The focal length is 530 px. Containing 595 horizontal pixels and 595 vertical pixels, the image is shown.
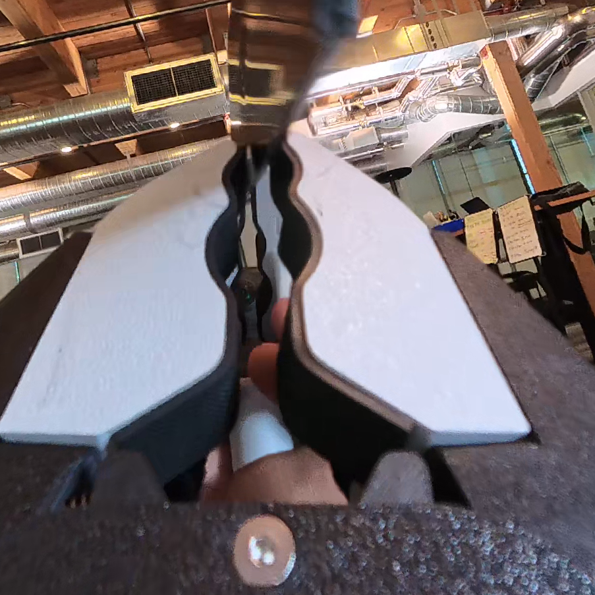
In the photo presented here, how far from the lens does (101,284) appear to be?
8.4 centimetres

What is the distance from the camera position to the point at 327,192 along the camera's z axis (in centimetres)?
10.4

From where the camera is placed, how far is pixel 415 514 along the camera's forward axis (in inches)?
2.34

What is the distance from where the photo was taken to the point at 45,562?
0.054m

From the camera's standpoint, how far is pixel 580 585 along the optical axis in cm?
5.6

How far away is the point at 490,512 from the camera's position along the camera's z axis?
0.063 metres

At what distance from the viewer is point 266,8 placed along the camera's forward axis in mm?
81

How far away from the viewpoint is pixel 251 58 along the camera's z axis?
0.093 meters

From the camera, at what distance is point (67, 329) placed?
7.7 centimetres
